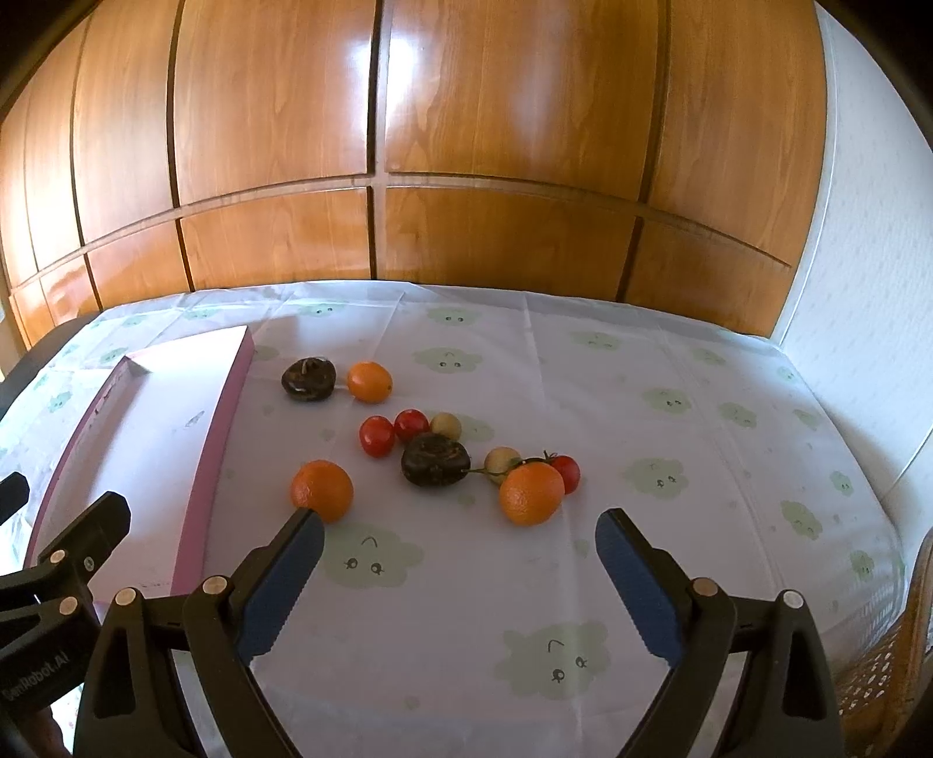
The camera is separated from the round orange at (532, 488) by twenty centimetres.
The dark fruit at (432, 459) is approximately four centimetres in width.
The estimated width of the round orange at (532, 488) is four centimetres.
